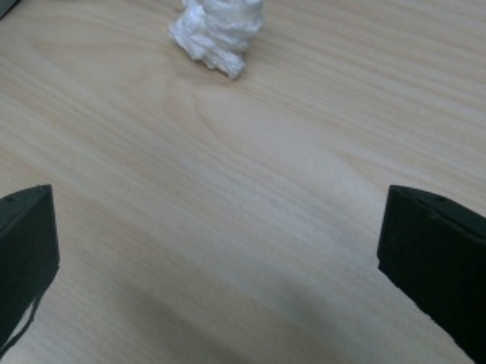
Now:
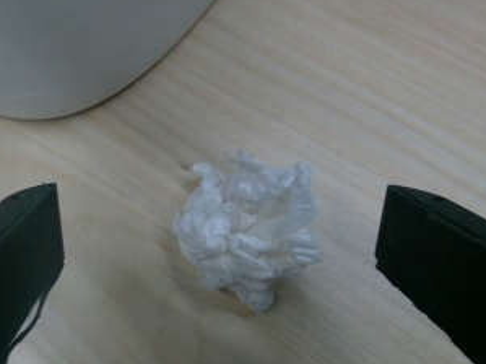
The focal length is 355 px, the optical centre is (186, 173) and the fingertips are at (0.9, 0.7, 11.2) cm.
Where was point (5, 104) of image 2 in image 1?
out of view
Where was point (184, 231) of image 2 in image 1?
[178, 28]
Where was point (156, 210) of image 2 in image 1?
[159, 35]
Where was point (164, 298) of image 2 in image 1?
[168, 80]
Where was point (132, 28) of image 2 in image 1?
out of view
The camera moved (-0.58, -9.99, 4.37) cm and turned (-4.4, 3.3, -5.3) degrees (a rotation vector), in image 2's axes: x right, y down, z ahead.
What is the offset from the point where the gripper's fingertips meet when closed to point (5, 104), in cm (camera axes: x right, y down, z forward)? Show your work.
Same point in image 1: out of view, so can't triangulate
Depth by eye ≈ 12.7 cm
Right of the camera = (x - centre x) * depth / focal length = (5 - 186) * 12.7 / 355 = -6.5 cm
Down from the camera = (y - centre y) * depth / focal length = (104 - 173) * 12.7 / 355 = -2.5 cm
Offset = (right, down, depth) - fingertips = (-6.5, -2.5, 12.7) - (0.9, 0.7, 11.2) = (-7.4, -3.2, 1.5) cm
Would the fingertips close on that exact spot? no
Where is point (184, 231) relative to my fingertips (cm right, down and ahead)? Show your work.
Same point in image 1: (178, 28)
Lens distortion: small
With the camera's turn undone = (178, 28) rotated by (4.4, -3.3, 5.3) degrees = (172, -6)
Disparity in y = -6 - 231 = -237 px
Pixels from centre = -6 - 173 = -179 px
Depth = (focal length * move down - pixels from centre * move ahead) / disparity = (355 * (-9.99) - (-179) * 4.37) / (-237) = (-3546.45 - (-782.23)) / (-237) = -2764.22 / (-237) = 11.7 cm
Right of the camera = (x - centre x) * depth / focal length = (184 - 186) * 11.7 / 355 = -0.1 cm
Down from the camera = (y - centre y) * depth / focal length = (231 - 173) * 11.7 / 355 = 1.9 cm
Offset = (right, down, depth) - fingertips = (-0.1, 1.9, 11.7) - (0.9, 0.7, 11.2) = (-1.0, 1.2, 0.5) cm
Would the fingertips close on that exact spot? maybe
